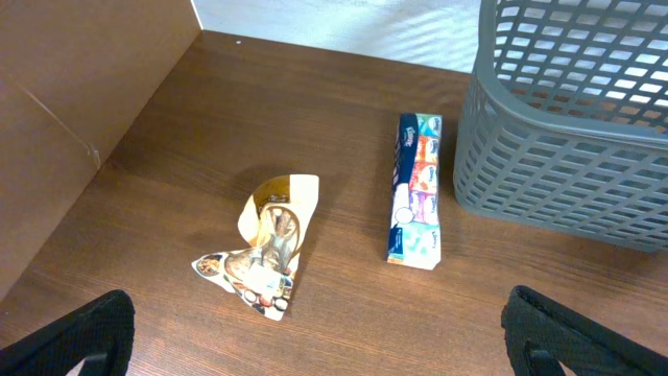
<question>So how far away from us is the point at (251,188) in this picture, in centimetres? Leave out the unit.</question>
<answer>59.7</answer>
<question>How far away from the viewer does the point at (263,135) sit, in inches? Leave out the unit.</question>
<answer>25.8</answer>
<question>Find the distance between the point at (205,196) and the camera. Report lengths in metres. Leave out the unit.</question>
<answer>0.590</answer>
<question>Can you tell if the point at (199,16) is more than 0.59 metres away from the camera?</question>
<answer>Yes</answer>
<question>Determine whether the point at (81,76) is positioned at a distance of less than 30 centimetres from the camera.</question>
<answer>No</answer>
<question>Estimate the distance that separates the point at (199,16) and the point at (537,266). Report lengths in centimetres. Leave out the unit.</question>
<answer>86.9</answer>
